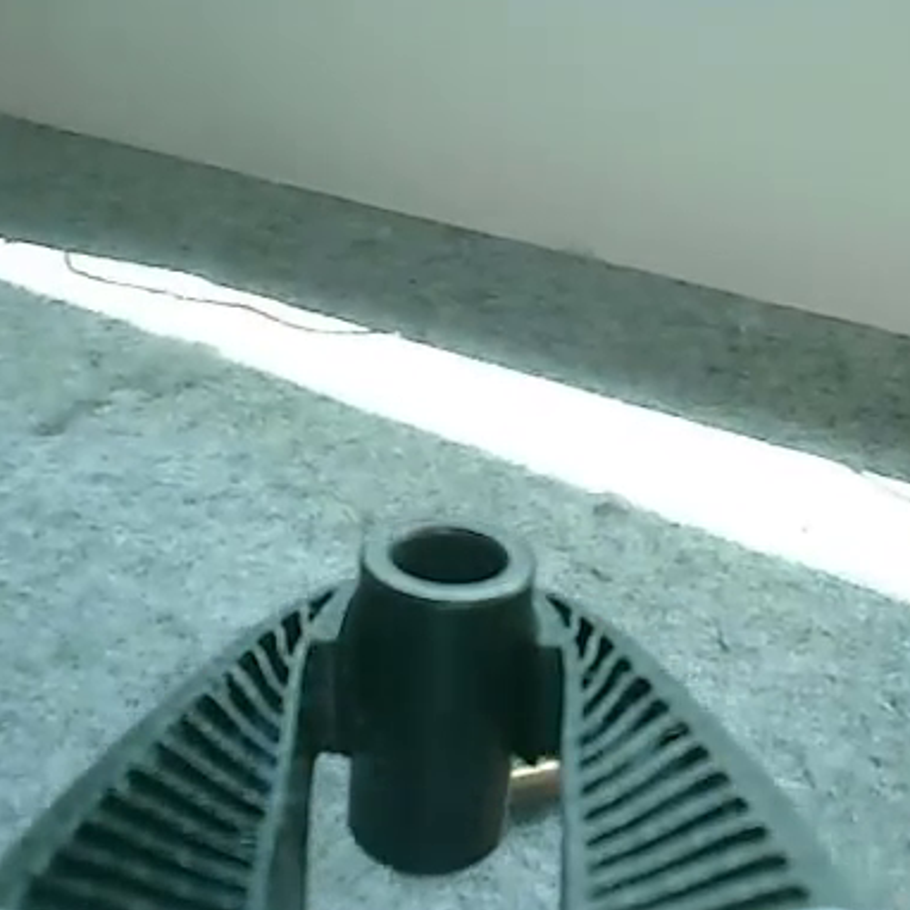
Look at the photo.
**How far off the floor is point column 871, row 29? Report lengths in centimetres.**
12.0

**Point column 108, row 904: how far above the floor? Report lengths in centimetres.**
14.2

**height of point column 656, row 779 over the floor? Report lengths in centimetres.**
13.9

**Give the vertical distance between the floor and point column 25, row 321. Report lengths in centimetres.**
0.0

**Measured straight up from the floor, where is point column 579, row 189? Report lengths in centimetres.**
3.1

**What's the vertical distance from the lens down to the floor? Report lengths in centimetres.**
21.6

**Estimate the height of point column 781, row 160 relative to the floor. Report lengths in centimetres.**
6.3

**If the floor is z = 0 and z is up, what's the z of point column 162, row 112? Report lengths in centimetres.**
2.1

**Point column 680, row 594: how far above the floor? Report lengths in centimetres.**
0.0

